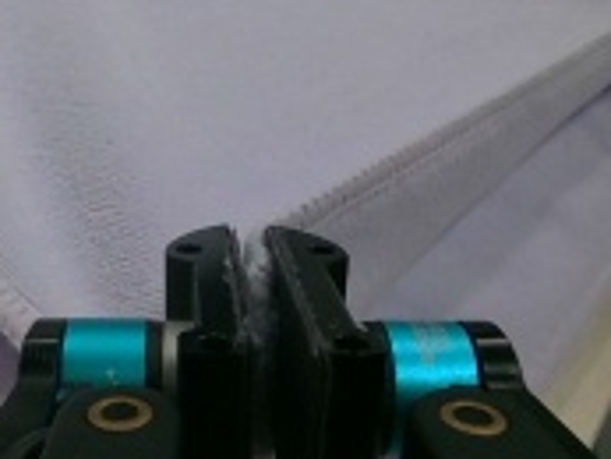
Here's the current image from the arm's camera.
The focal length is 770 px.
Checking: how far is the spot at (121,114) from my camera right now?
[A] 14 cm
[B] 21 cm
[B] 21 cm
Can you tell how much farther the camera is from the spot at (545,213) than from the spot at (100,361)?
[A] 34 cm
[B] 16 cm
[B] 16 cm
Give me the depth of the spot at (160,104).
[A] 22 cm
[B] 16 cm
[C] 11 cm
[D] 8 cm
[A] 22 cm
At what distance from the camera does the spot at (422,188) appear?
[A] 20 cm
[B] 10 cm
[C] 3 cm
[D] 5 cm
[A] 20 cm
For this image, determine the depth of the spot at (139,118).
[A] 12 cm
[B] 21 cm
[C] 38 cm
[B] 21 cm
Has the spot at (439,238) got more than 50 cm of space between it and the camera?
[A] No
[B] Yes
[A] No
